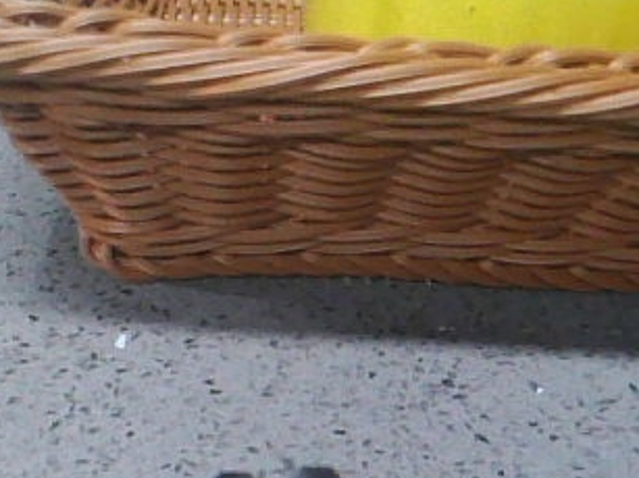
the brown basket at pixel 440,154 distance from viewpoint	7.8 in
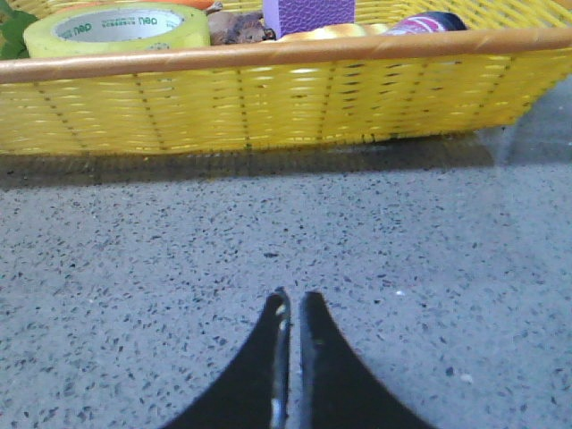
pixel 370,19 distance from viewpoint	16.8 in
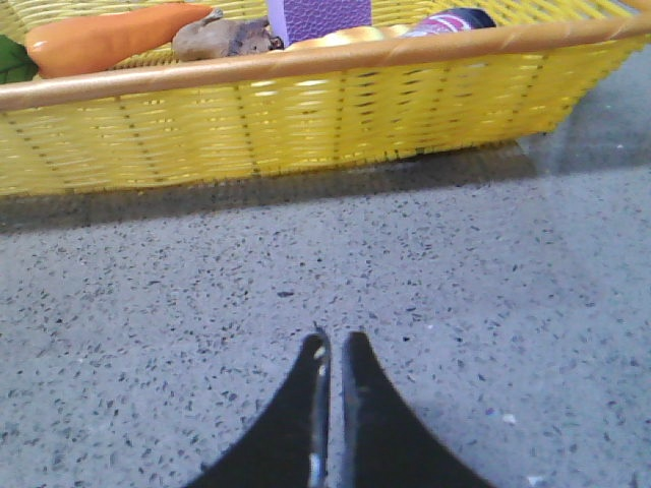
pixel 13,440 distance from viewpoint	5.9 in
